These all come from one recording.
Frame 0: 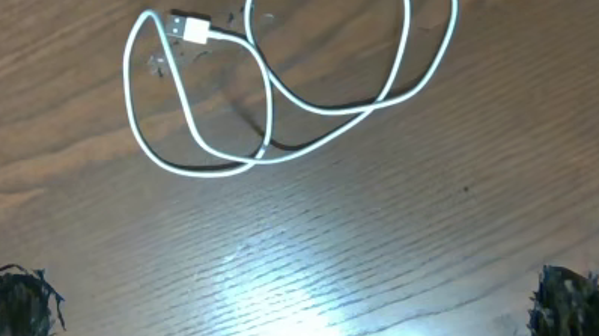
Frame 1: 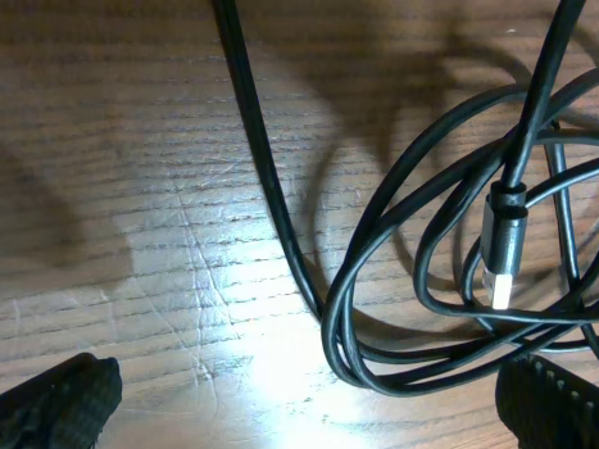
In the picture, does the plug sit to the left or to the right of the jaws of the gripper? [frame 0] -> Left
